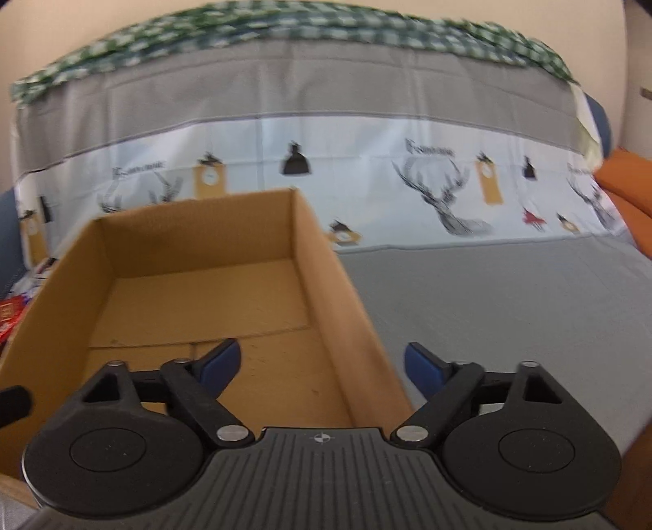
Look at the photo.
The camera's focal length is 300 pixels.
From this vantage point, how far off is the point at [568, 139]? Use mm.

675 mm.

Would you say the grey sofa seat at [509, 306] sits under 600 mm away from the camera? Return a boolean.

True

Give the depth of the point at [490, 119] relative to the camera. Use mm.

610 mm.

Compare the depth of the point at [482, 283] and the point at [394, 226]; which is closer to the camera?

The point at [482, 283].

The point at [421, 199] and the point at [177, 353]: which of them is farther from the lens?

The point at [421, 199].

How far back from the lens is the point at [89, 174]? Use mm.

476 mm.

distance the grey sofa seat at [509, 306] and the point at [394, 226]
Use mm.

265 mm.

